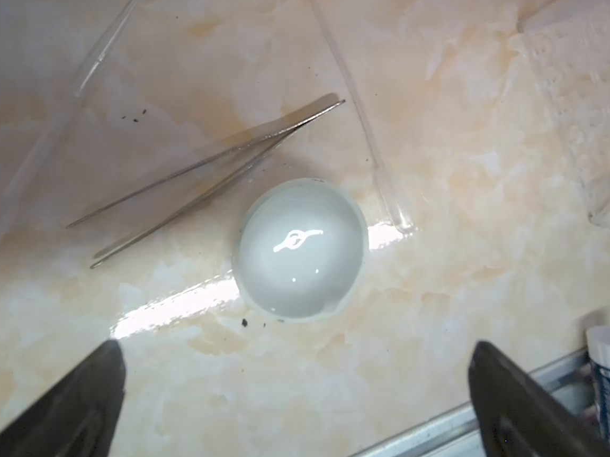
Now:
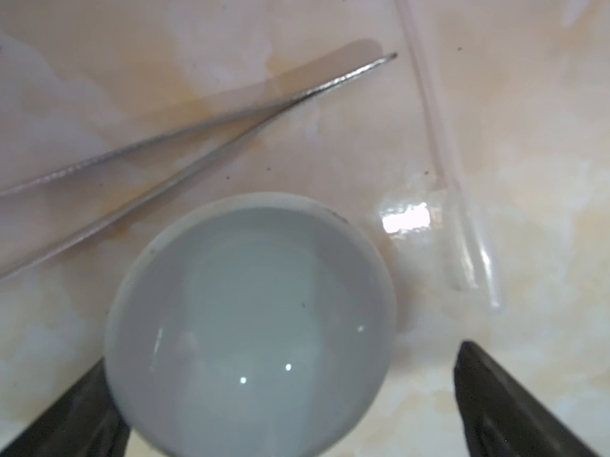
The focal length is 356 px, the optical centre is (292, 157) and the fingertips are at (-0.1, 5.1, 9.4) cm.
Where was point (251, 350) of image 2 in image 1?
[301, 260]
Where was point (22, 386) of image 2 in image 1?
[150, 303]
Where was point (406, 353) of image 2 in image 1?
[368, 264]
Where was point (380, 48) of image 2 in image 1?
[337, 97]
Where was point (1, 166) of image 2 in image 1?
[144, 172]
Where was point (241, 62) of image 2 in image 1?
[268, 109]
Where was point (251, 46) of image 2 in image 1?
[272, 101]
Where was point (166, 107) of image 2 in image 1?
[230, 135]
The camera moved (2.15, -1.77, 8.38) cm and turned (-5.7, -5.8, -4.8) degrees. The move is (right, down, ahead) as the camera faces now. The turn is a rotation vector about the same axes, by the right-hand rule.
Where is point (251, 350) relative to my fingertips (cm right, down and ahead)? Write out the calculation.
In image 1: (301, 260)
Lens distortion: small
Without the rotation = (301, 260) rotated by (5.7, 5.8, 4.8) degrees = (330, 225)
Disparity in y = 225 − 350 = -125 px
Pixels from centre = 225 − 157 = 68 px
Depth = (focal length × move down − pixels from centre × move ahead) / disparity = (356 × (-1.77) − 68 × 8.38) / (-125) = (-630.12 − 569.84) / (-125) = -1199.96 / (-125) = 9.6 cm
Right of the camera ≈ -1.1 cm
Down from the camera ≈ 4.9 cm
From the fingertips = (right, down, depth) − fingertips = (-1.1, 4.9, 9.6) − (-0.1, 5.1, 9.4) = (-1.0, -0.2, 0.2) cm
Is that point where the fingertips would close? yes
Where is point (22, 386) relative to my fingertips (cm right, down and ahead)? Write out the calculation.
In image 1: (150, 303)
Lens distortion: small
Without the rotation = (150, 303) rotated by (5.7, 5.8, 4.8) degrees = (185, 249)
Disparity in x = 185 − 22 = 163 px
Pixels from centre = 185 − 292 = -107 px
Depth = (focal length × move right − pixels from centre × move ahead) / disparity = (356 × 2.15 − (-107) × 8.38) / 163 = (765.4 − (-896.66)) / 163 = 1662.06 / 163 = 10.2 cm
Right of the camera ≈ -7.8 cm
Down from the camera ≈ 6.2 cm
From the fingertips = (right, down, depth) − fingertips = (-7.8, 6.2, 10.2) − (-0.1, 5.1, 9.4) = (-7.7, 1.1, 0.8) cm
Is that point where the fingertips would close? no
